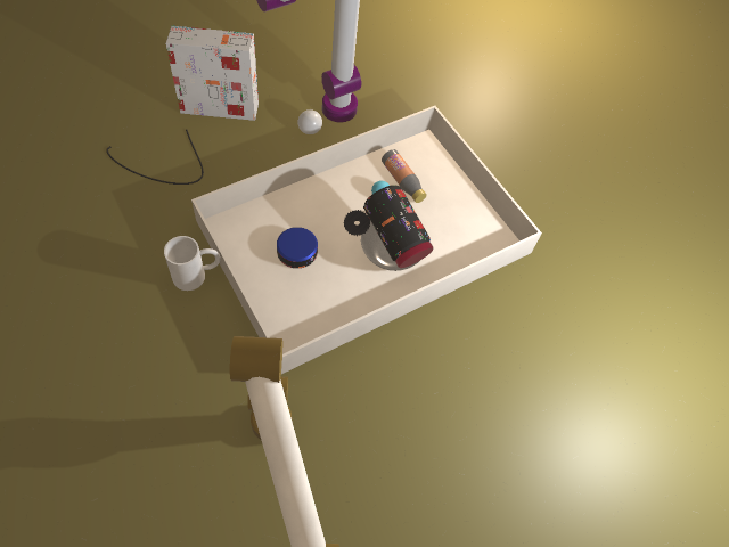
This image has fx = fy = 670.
The range from the camera to the jar seen at [398, 226] is one hundred thirty centimetres.
The estimated depth of the bottle seen at [403, 174] from the camera is one hundred forty-nine centimetres.
Along the camera's viewing axis, the mug seen at [190, 270] is one hundred twenty-eight centimetres out.
